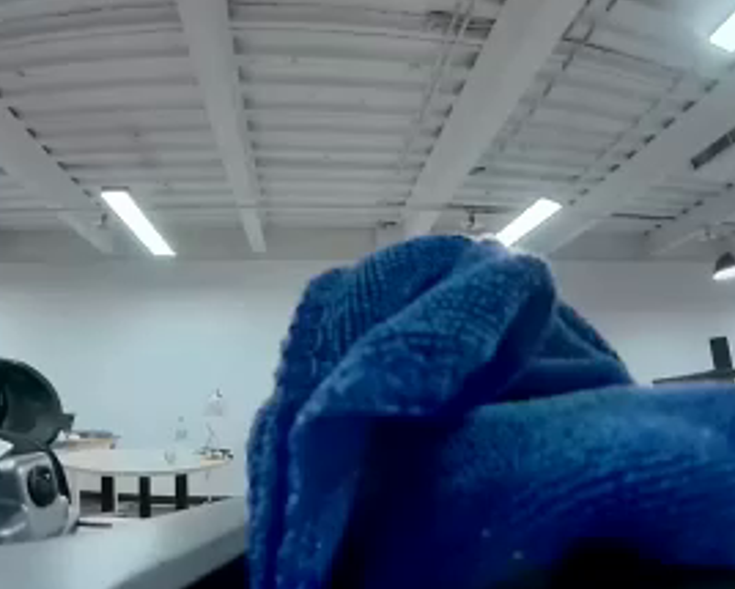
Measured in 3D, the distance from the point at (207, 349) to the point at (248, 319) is 47.1 cm.
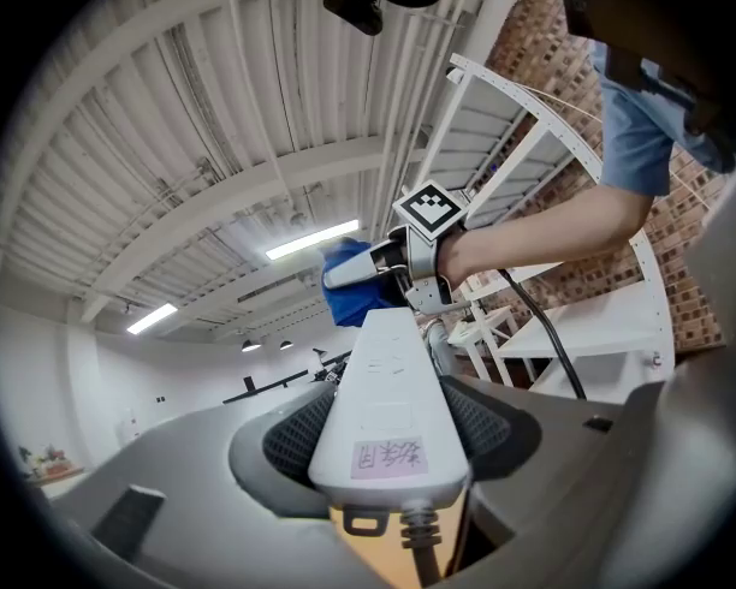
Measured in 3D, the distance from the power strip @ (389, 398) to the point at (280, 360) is 512.5 cm.
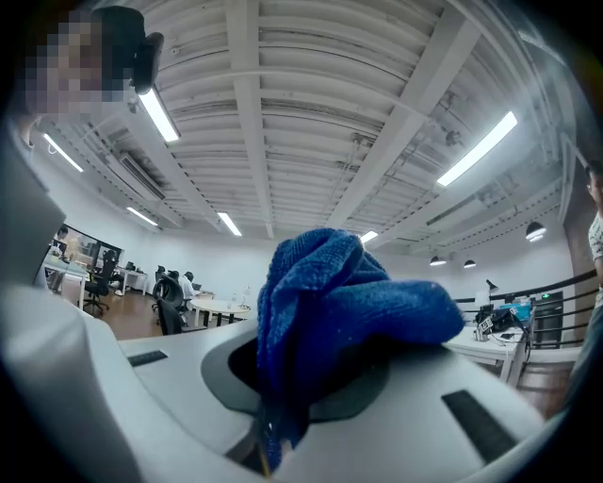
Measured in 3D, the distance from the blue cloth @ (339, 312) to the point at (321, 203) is 295.6 cm.
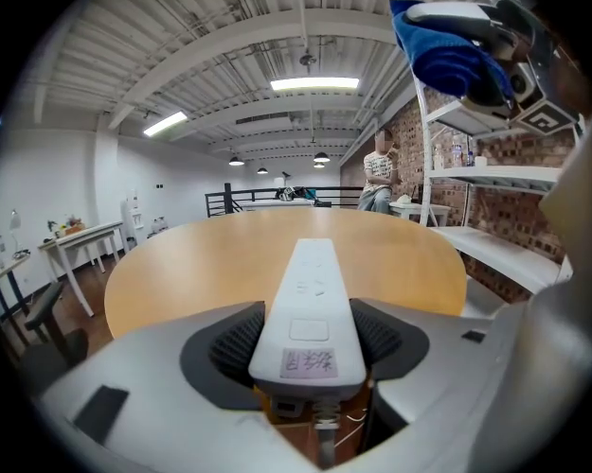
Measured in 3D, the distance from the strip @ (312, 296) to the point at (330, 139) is 451.8 cm.
